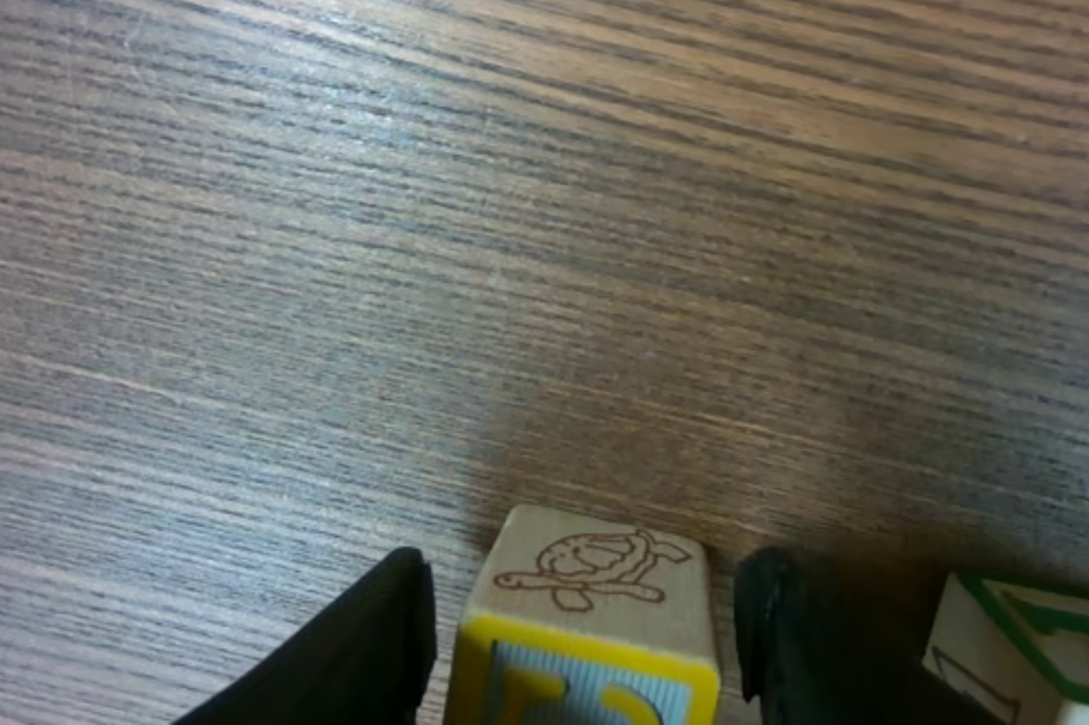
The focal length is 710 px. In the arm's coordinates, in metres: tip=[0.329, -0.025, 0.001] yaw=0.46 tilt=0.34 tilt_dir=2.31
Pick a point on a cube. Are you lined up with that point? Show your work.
Cube: pixel (586, 630)
Spot straight below the gripper: (590, 584)
Offset right in the image ≈ 0.001 m
Offset up in the image ≈ 0.002 m
Image right, in the arm's axes = (cos(yaw), sin(yaw)) = (cos(0.46), sin(0.46)) = (0.896, 0.444)
Image up, in the arm's axes = (-sin(yaw), cos(yaw)) = (-0.444, 0.896)
Move = offset right * image right + offset up * image up = 0.001 * (0.896, 0.444) + 0.002 * (-0.444, 0.896) = (0.000, 0.002) m
Target = tip + move = (0.329, -0.025) + (0.000, 0.002) = (0.329, -0.023) m
Distance to move = sqrt(0.000^2 + 0.002^2) = 0.002 m
Lined up (within 0.02 m)? 0.002 < 0.02, so yes
